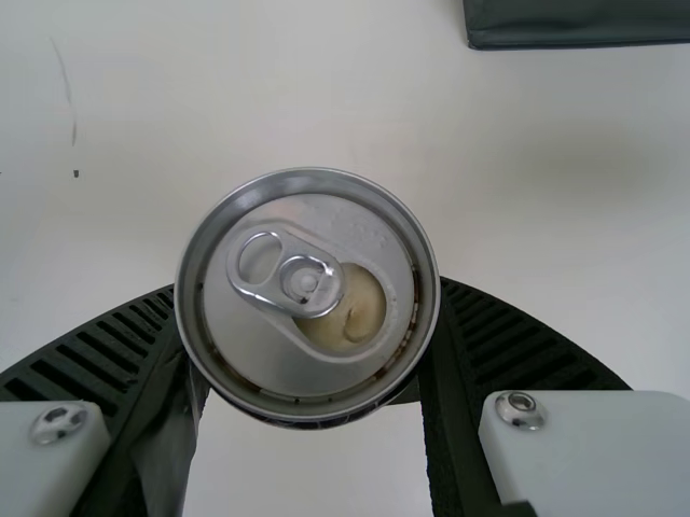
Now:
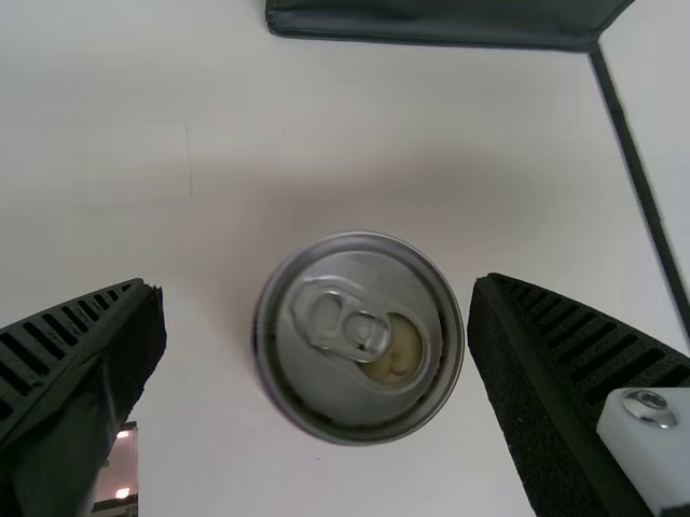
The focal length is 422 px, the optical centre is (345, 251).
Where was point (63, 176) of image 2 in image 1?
[341, 169]
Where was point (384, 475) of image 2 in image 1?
hidden
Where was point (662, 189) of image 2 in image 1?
out of view
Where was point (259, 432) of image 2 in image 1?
hidden
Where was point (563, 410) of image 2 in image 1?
on the gripper
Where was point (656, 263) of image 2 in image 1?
out of view
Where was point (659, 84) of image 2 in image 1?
out of view
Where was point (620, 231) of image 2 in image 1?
out of view
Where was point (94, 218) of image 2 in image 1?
hidden
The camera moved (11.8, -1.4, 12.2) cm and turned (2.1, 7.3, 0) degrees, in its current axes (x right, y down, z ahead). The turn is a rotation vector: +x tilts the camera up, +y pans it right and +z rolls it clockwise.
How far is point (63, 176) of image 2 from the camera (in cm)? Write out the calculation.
In image 1: (341, 169)
Lens distortion: small
Without the rotation = (341, 169) rotated by (-2.1, -7.3, 0) degrees = (287, 184)
Disparity in x = 287 - 63 = 224 px
Pixels from centre = 287 - 345 = -58 px
Depth = (focal length × move right - pixels from centre × move ahead) / disparity = (422 × 11.8 - (-58) × 12.2) / 224 = (4979.6 - (-707.6)) / 224 = 5687.2 / 224 = 25.4 cm
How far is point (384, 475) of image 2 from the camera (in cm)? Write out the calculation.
In image 1: hidden, so can't triangulate
Estimated depth ≈ 24.8 cm
